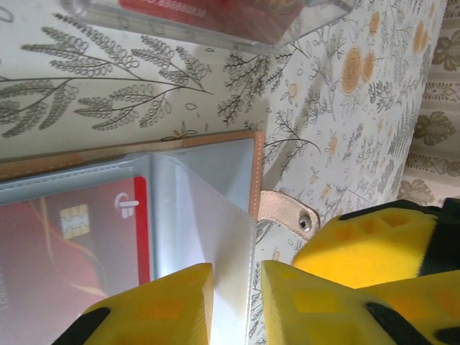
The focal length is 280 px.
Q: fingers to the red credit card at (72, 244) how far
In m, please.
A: 0.057 m
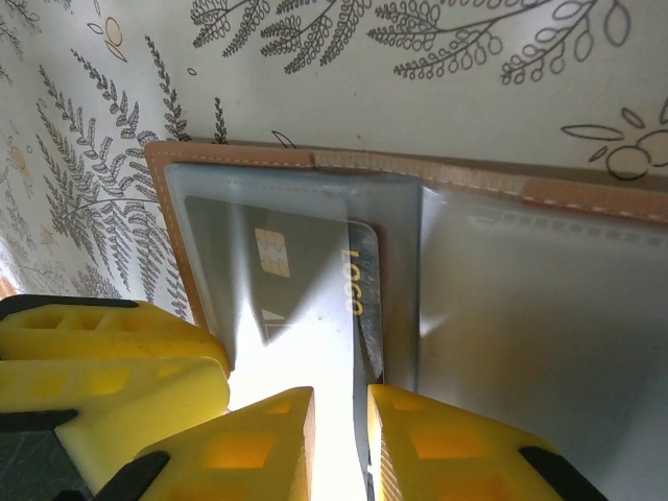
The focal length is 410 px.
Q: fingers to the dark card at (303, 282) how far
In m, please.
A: 0.030 m
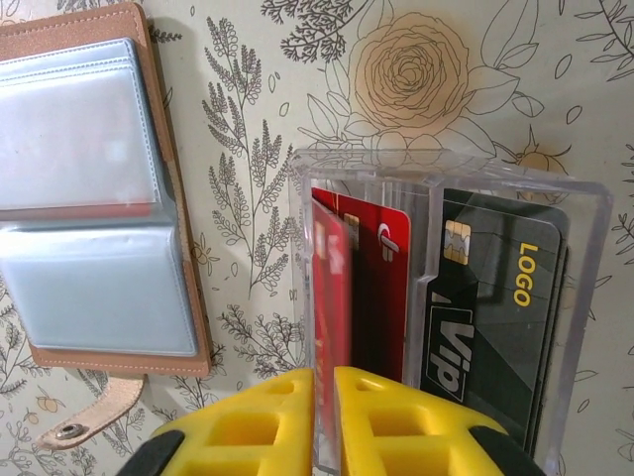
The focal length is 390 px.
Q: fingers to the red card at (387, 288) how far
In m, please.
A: 0.033 m
